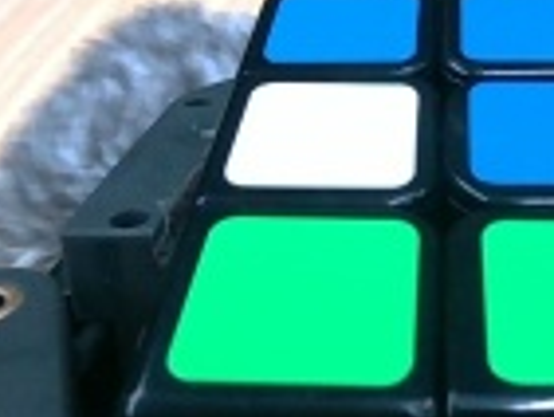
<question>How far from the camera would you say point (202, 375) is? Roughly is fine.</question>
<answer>Around 3 in.</answer>
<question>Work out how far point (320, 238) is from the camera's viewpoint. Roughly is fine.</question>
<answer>Around 3 in.</answer>
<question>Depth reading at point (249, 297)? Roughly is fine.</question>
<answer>Around 3 in.</answer>
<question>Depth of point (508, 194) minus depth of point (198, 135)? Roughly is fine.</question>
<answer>Around -1 in.</answer>
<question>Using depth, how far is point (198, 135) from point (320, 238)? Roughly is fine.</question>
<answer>Around 1 in.</answer>
